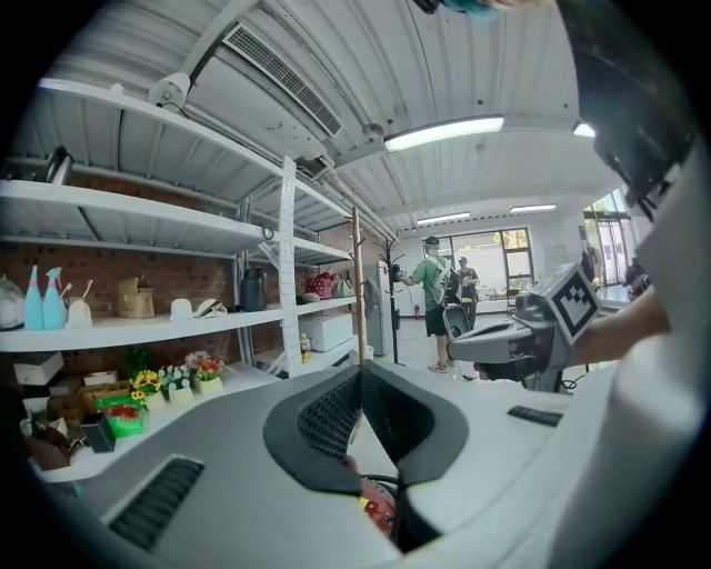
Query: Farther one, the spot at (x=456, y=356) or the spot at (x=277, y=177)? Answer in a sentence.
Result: Of the two, the spot at (x=456, y=356) and the spot at (x=277, y=177), the farther is the spot at (x=277, y=177).
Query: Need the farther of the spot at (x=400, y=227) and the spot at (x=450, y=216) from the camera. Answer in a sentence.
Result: Of the spot at (x=400, y=227) and the spot at (x=450, y=216), the one sitting further away is the spot at (x=400, y=227).
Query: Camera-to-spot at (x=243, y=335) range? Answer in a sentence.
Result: The spot at (x=243, y=335) is at a depth of 112.6 cm.
